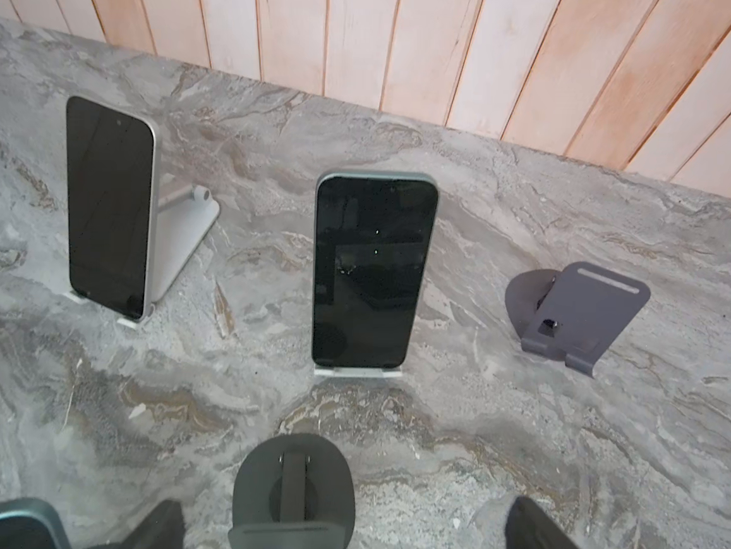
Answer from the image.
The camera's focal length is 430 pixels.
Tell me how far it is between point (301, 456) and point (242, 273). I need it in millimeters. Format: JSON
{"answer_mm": 158}

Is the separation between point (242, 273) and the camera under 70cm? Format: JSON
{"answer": true}

